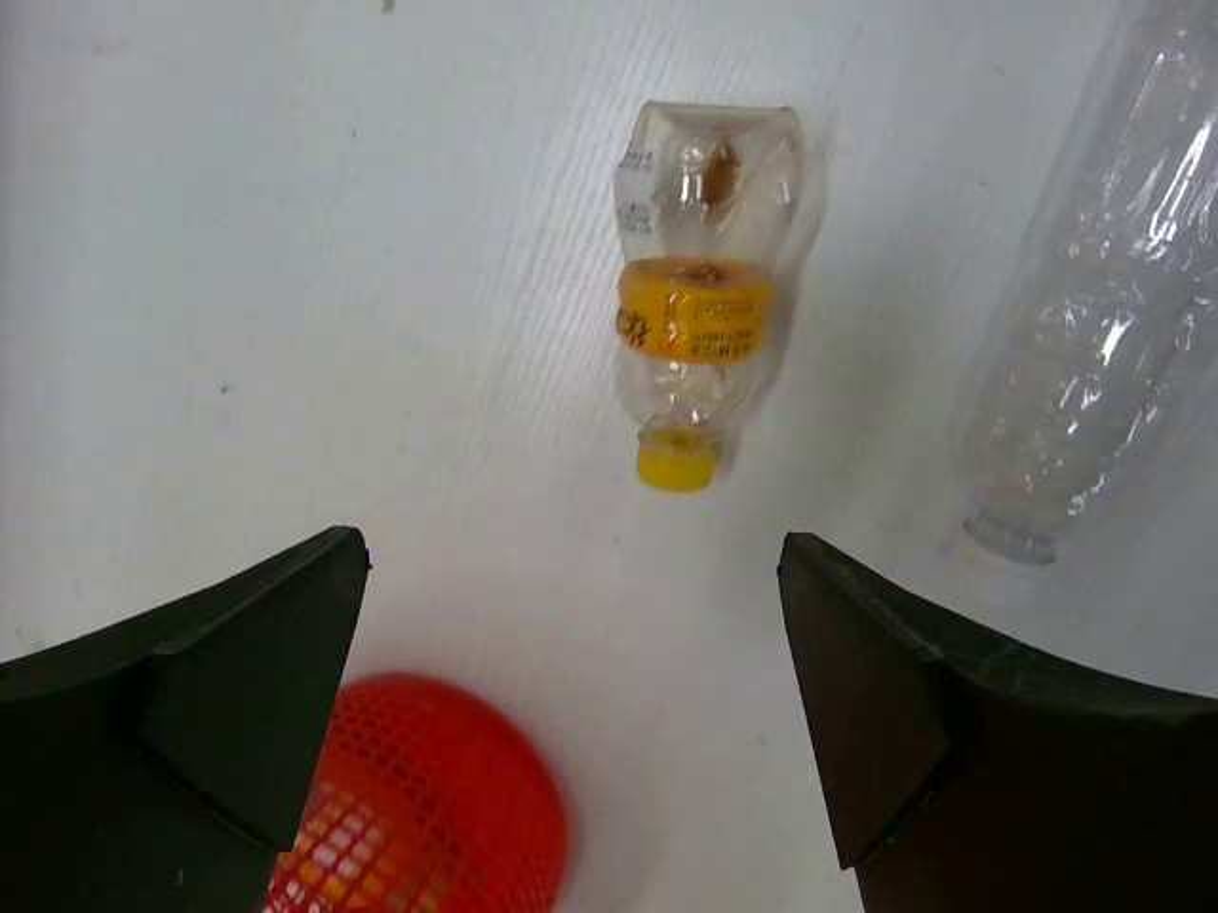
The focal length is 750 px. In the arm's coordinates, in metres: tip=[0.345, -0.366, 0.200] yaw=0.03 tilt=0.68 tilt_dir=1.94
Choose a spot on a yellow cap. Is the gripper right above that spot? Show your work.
Yellow cap: pixel (678, 457)
Spot straight below the gripper: (685, 415)
Gap right in the picture ≈ -0.004 m
Gap up in the picture ≈ -0.018 m
Picture right, in the arm's axes = (cos(yaw), sin(yaw)) = (cos(0.03), sin(0.03)) = (1.000, 0.030)
Picture up, in the arm's axes = (-sin(yaw), cos(yaw)) = (-0.030, 1.000)
Move = gap right · picture right + gap up · picture up = -0.004 · (1.000, 0.030) + (-0.018) · (-0.030, 1.000) = (-0.003, -0.018) m
Target = tip + move = (0.345, -0.366) + (-0.003, -0.018) = (0.342, -0.384) m
Length of the move = √((-0.003)² + (-0.018)²) = 0.018 m
Lined up (within 0.02 m)? 0.018 < 0.02, so yes
